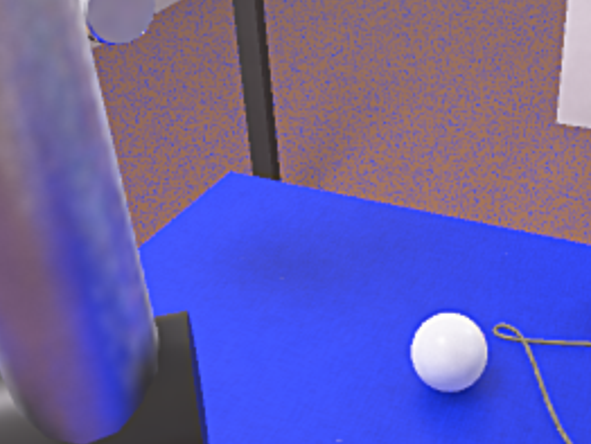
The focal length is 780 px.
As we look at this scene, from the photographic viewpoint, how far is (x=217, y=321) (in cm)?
81.0

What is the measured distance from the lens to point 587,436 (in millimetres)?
637

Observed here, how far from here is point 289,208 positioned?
975mm

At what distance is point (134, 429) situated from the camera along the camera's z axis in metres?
0.43

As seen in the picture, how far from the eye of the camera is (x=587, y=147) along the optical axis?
100.86 inches
